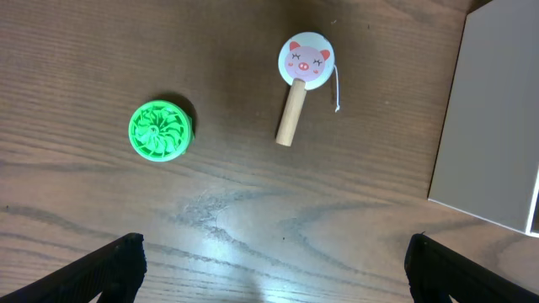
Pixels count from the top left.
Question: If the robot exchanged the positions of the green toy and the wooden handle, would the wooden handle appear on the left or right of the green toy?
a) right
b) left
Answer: b

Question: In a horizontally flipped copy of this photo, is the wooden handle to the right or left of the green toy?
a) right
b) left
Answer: b

